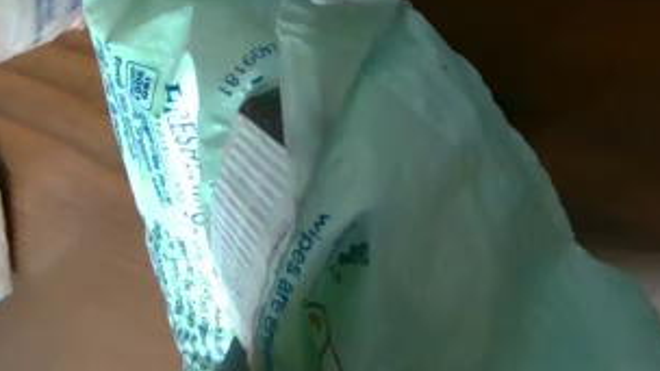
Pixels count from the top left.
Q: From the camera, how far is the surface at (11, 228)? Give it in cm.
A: approximately 19.5 cm
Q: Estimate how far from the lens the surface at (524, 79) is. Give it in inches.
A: approximately 3.0 in
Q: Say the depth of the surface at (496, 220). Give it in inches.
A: approximately 2.2 in
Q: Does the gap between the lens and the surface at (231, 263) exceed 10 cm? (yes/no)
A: no
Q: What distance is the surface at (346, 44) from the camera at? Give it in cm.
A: approximately 5.8 cm
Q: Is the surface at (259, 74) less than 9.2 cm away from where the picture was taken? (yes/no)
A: yes
